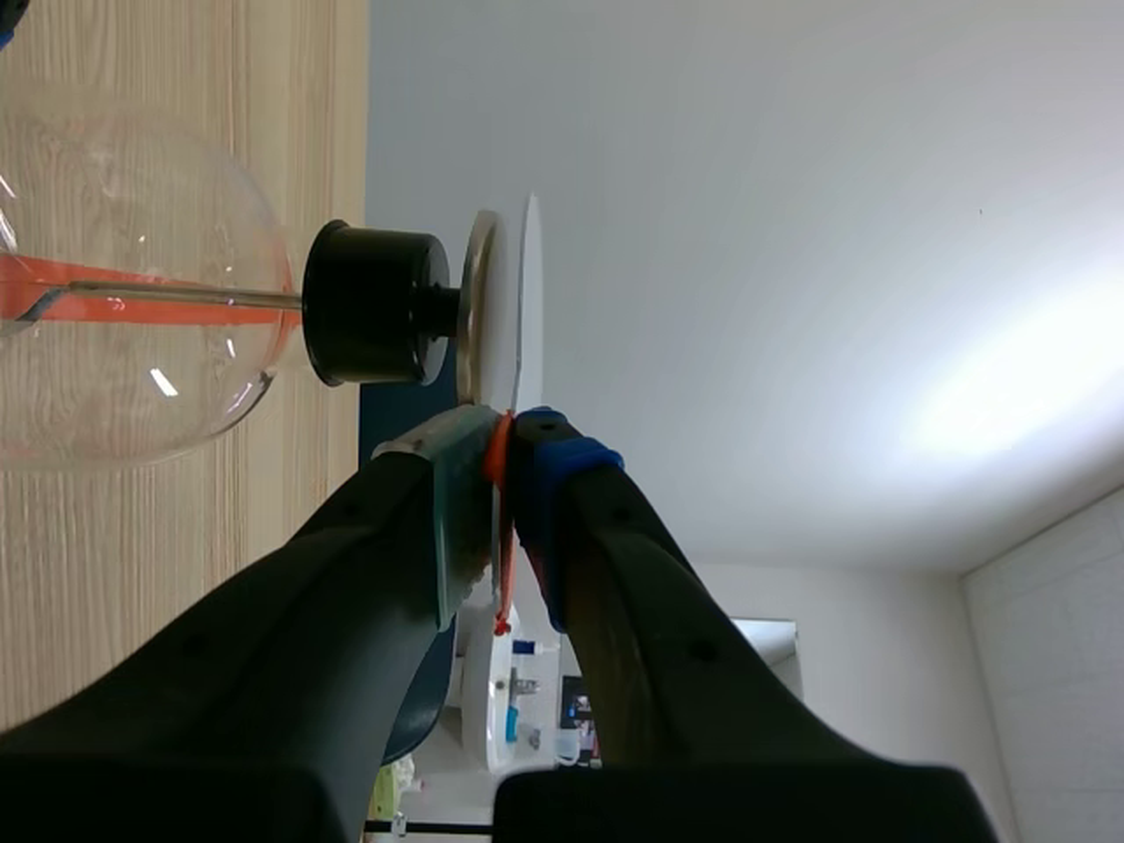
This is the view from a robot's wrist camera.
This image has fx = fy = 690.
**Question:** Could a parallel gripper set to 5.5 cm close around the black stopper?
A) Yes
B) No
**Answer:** A)

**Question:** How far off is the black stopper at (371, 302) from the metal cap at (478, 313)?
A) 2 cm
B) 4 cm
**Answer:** A)

